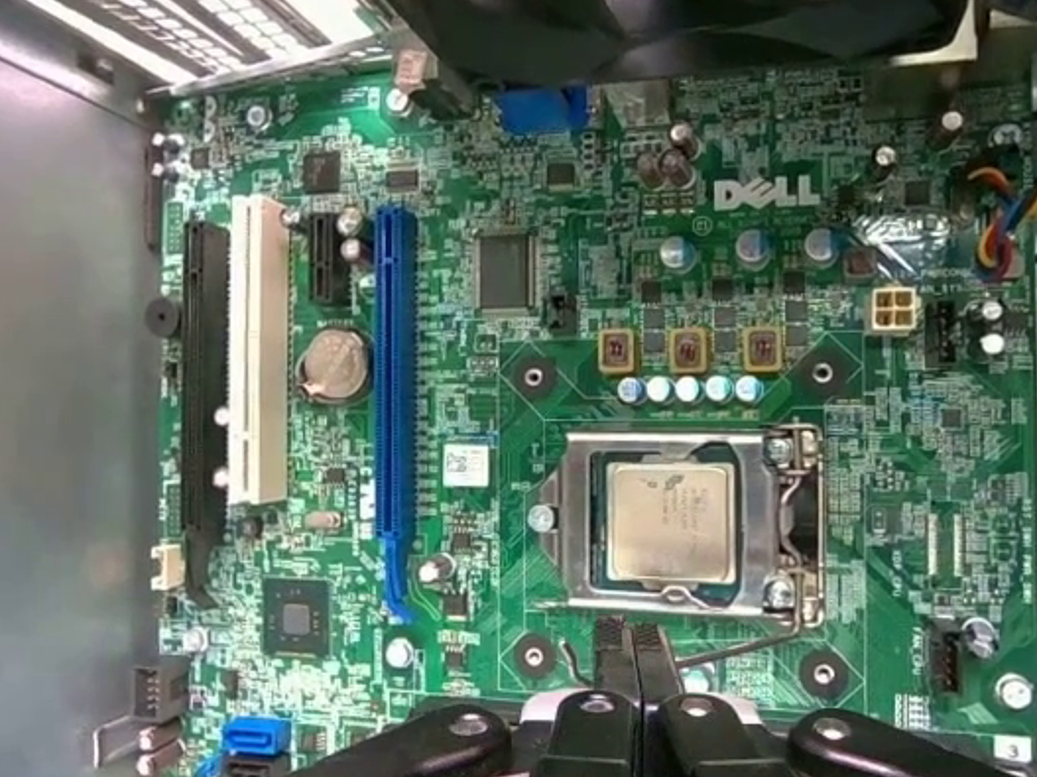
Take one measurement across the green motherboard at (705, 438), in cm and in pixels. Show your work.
True size: about 20.1 cm
Edge pixels: (286, 442), (1035, 435)
Size in the image = sqrt((1035 - 286)^2 + (442 - 435)^2) = 749 px
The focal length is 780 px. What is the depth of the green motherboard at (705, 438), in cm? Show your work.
Distance from the camera = focal length * true size / size in the image = 780 * 20.1 / 749 = 20.9 cm
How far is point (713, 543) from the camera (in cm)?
19.5
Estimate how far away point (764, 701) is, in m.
0.20
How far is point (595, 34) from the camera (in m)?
0.15
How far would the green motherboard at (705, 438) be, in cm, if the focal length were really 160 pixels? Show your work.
Distance from the camera = focal length * true size / size in the image = 160 * 20.1 / 749 = 4.3 cm
